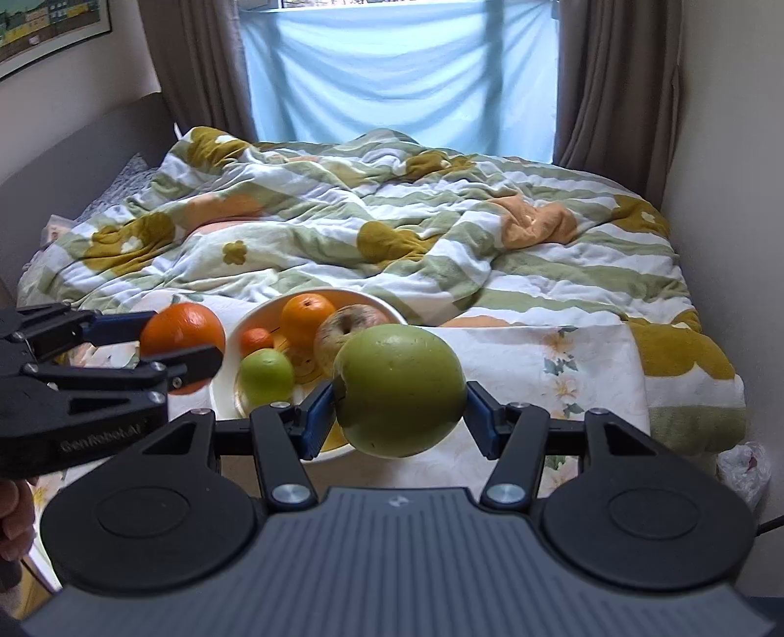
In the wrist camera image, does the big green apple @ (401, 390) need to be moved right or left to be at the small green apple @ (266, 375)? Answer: Left.
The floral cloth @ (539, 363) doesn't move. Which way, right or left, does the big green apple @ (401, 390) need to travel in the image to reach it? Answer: Right.
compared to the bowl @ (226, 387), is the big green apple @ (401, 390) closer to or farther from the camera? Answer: Closer.
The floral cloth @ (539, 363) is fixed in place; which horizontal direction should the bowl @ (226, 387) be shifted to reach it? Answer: Right.
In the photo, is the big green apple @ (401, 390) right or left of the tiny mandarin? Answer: Right.
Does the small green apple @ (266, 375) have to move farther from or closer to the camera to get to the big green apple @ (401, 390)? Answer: Closer.
